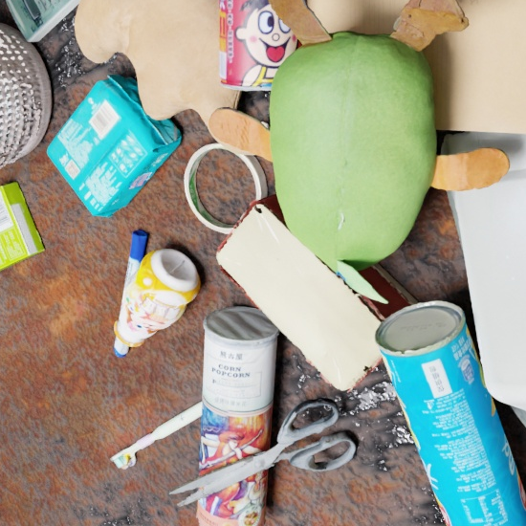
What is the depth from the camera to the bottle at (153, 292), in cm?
86.6
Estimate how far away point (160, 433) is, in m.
0.91
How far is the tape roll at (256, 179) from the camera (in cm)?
81.8
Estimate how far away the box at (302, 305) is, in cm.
75.0
